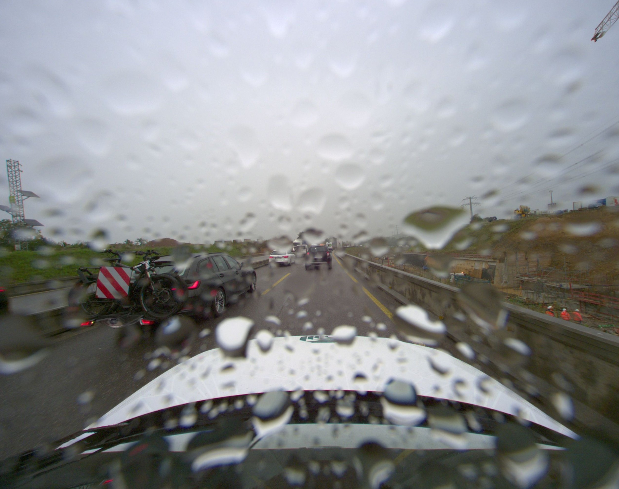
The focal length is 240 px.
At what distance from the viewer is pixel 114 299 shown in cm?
365

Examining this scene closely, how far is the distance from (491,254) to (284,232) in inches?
2102

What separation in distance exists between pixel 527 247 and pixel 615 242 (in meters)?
12.4

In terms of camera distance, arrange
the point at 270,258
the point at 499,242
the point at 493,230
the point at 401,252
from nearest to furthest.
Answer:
the point at 401,252 < the point at 270,258 < the point at 499,242 < the point at 493,230

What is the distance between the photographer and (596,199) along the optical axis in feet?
208

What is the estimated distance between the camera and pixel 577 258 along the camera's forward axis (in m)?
45.6

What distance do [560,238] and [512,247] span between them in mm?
8805

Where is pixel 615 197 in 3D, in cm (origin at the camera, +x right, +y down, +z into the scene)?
(7604, -1162, 5702)

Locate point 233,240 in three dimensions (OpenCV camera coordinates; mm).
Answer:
(-19551, -941, 62130)

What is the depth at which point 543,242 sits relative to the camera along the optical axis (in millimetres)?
50740

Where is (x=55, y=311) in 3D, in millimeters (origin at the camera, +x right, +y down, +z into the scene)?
(-3481, 906, 3366)

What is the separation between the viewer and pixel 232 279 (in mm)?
6191

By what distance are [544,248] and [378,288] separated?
63.6 m

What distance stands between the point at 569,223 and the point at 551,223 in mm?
2947

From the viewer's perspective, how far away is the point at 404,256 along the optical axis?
276 inches

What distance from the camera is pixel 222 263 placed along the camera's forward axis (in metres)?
6.23

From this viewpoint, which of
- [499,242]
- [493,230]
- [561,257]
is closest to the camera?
[561,257]

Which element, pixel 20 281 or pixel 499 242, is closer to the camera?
pixel 20 281

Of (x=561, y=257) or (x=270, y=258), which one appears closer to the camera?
(x=270, y=258)

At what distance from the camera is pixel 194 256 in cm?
505

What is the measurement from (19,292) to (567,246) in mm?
72963

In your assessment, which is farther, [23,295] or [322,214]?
[322,214]

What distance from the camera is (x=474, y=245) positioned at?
71.3m
